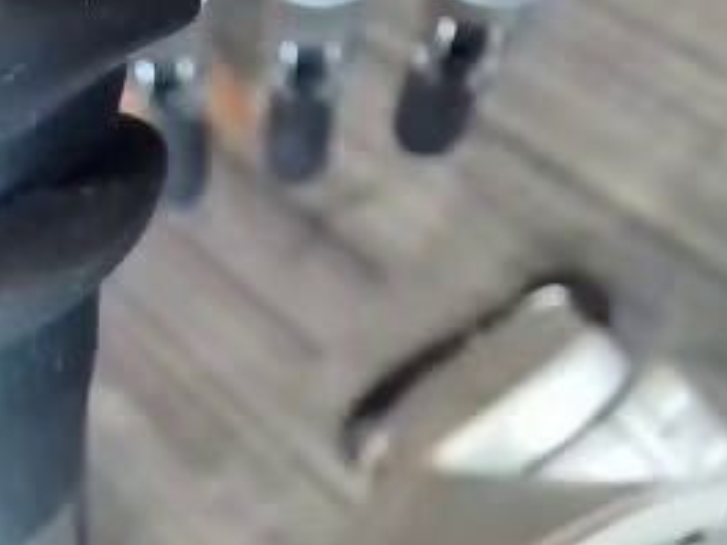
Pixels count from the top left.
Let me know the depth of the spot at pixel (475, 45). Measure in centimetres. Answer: It's roughly 15.8 centimetres from the lens.
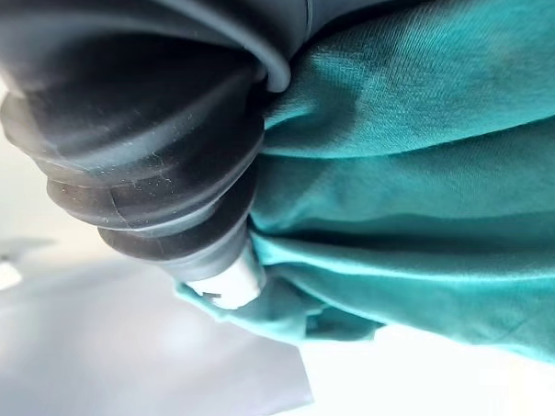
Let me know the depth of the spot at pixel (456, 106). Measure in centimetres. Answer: It's roughly 6.6 centimetres from the lens.
